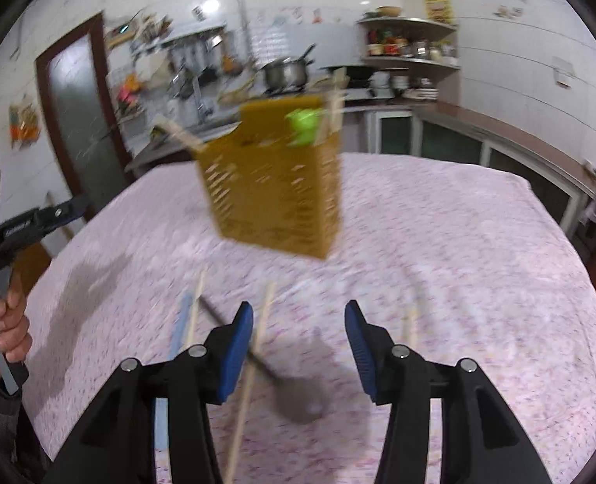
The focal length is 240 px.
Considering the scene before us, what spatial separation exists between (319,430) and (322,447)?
0.048 feet

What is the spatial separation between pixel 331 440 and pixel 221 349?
0.398ft

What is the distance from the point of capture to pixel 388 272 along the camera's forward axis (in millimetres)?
239

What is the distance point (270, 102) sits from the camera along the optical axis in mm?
253

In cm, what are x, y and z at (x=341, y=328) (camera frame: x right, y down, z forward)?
(3.9, 7.6, 19.9)

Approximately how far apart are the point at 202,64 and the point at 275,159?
1382mm

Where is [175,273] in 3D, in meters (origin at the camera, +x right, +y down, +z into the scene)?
(-0.156, 0.039, 0.275)

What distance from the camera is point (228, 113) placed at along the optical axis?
4.303 ft

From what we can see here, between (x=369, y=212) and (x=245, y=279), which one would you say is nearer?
(x=245, y=279)

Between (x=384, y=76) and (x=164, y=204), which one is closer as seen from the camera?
(x=164, y=204)

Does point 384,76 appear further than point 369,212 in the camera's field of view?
Yes

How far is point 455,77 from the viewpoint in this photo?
3.709 ft

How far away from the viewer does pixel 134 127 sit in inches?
45.47

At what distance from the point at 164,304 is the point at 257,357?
0.433 ft

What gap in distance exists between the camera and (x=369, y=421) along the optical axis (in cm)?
13.2

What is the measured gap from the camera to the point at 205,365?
2.72 inches

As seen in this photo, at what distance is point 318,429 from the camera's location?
13.3cm
